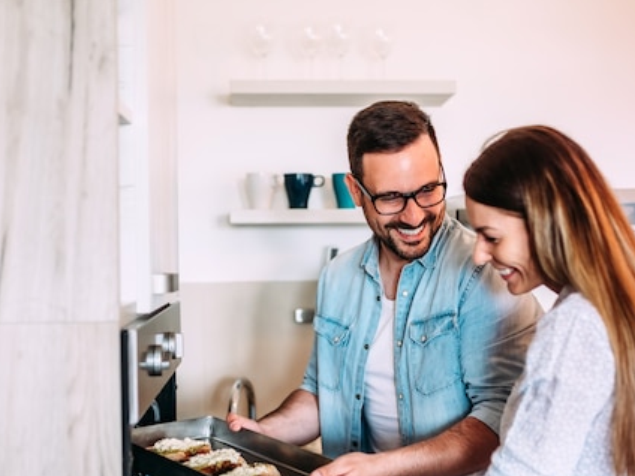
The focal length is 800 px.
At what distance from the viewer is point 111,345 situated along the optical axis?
940 millimetres

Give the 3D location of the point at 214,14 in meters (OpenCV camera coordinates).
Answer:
(-0.33, -0.73, 2.63)

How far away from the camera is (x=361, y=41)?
2650mm

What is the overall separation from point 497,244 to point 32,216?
2.04 feet

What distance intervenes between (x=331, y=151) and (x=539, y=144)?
1572mm

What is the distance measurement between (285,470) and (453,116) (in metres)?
1.62

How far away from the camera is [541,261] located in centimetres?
108

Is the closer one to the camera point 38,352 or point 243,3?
point 38,352

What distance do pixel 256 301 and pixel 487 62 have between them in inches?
44.0

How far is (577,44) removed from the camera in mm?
2737

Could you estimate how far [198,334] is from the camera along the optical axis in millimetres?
2627

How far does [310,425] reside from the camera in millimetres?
1727

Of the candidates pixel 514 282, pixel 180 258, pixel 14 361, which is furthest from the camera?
pixel 180 258

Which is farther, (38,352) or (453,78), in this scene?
(453,78)

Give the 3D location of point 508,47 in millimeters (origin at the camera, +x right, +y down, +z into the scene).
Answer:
(646, -646, 2707)

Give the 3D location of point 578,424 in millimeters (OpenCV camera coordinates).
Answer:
(333, 238, 1008)

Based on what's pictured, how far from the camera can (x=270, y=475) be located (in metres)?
1.26

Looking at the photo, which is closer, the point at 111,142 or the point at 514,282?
the point at 111,142

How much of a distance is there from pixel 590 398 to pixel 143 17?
78cm

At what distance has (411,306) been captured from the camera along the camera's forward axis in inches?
60.0

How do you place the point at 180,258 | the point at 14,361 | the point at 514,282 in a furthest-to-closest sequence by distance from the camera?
1. the point at 180,258
2. the point at 514,282
3. the point at 14,361

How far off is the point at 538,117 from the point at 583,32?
1.09 ft

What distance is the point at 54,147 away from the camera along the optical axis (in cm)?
94
